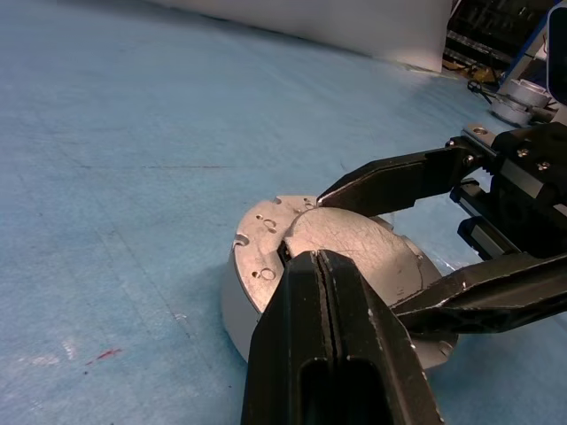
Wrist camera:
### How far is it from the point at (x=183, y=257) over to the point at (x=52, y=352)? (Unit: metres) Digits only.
0.060

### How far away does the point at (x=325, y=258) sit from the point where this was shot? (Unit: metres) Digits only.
0.088

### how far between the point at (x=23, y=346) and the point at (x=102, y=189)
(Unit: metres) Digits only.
0.081

